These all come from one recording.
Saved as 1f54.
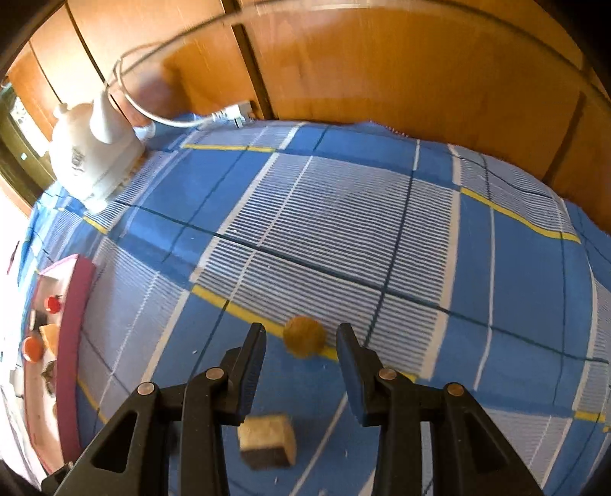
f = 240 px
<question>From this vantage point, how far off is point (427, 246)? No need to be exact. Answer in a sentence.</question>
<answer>Point (427, 246) sits 0.15 m from the camera.</answer>
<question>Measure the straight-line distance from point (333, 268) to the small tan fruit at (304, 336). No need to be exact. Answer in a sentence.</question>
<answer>As the crow flies, point (333, 268) to the small tan fruit at (304, 336) is 0.05 m.</answer>
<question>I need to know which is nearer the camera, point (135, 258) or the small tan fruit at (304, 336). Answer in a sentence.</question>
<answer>In the depth comparison of point (135, 258) and the small tan fruit at (304, 336), the closer one is the small tan fruit at (304, 336).</answer>
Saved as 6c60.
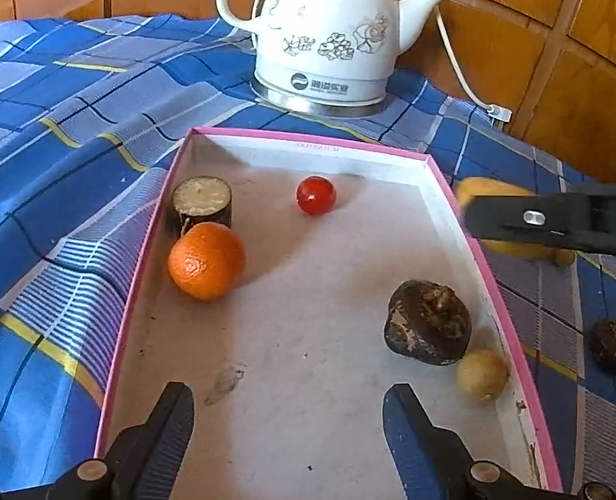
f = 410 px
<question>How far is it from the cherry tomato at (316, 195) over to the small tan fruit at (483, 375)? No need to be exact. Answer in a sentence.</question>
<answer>A string stretched from the cherry tomato at (316, 195) to the small tan fruit at (483, 375) would measure 0.15 m.</answer>
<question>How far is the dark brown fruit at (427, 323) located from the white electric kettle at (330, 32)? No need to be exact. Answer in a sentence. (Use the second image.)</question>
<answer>The straight-line distance between the dark brown fruit at (427, 323) and the white electric kettle at (330, 32) is 0.29 m.</answer>
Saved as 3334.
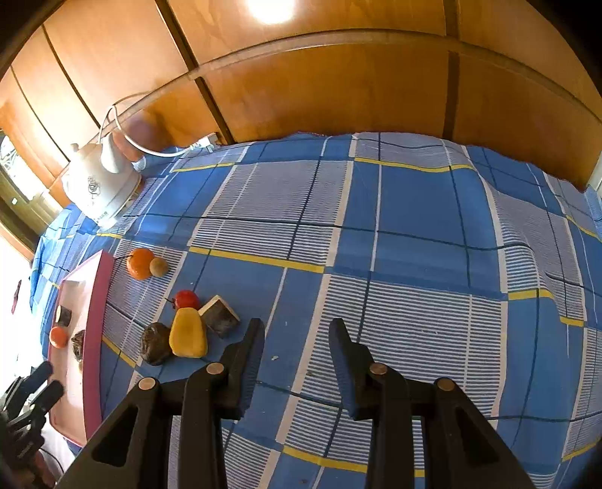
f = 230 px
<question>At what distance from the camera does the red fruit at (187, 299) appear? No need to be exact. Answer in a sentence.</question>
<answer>The red fruit at (187, 299) lies at roughly 0.20 m from the camera.</answer>
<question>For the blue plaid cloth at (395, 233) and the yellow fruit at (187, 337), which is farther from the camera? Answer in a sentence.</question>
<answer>Of the blue plaid cloth at (395, 233) and the yellow fruit at (187, 337), the one with the larger depth is the blue plaid cloth.</answer>
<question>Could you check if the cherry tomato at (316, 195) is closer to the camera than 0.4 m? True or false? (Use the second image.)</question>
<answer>true</answer>
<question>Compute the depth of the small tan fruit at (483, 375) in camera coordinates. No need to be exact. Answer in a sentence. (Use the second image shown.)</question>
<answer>The small tan fruit at (483, 375) lies at roughly 0.18 m from the camera.</answer>
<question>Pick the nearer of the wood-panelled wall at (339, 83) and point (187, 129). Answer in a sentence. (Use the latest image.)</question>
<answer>Checking the wood-panelled wall at (339, 83) against point (187, 129), the one with less depth is the wood-panelled wall at (339, 83).</answer>
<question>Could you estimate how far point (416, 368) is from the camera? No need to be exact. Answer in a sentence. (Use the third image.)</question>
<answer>From the lens, point (416, 368) is about 0.15 m away.</answer>
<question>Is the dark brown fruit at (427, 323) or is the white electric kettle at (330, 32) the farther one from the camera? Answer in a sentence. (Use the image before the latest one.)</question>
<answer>Of the two, the dark brown fruit at (427, 323) and the white electric kettle at (330, 32), the farther is the white electric kettle.</answer>
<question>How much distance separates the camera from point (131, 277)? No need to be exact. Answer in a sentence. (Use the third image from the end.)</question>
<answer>The camera depth at point (131, 277) is 0.18 m.</answer>
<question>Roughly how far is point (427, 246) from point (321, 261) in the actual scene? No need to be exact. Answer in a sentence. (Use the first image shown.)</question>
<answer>Measured in 3D, the distance from point (427, 246) to point (321, 261) is 0.08 m.</answer>
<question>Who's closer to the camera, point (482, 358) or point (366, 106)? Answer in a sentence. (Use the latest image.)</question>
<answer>Looking at point (482, 358) and point (366, 106), what sits nearer the lens is point (482, 358).</answer>
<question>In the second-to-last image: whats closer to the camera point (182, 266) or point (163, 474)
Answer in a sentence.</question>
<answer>Between point (182, 266) and point (163, 474), the lens is nearest to point (163, 474).</answer>
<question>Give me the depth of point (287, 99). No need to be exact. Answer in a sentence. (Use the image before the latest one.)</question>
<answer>Seen from the camera, point (287, 99) lies at a depth of 0.40 m.</answer>
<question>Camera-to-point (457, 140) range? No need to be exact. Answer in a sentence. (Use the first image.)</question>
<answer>The range from the camera to point (457, 140) is 0.19 m.</answer>
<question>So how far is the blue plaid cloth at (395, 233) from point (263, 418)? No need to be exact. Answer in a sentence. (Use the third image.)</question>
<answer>The Euclidean distance from the blue plaid cloth at (395, 233) to point (263, 418) measures 0.20 m.</answer>
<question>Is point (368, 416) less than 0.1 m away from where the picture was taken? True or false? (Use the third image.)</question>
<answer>true</answer>
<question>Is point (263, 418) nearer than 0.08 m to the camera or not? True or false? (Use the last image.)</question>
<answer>false</answer>
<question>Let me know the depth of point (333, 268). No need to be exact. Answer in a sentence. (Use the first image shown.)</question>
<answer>The z-distance from the camera to point (333, 268) is 0.15 m.</answer>
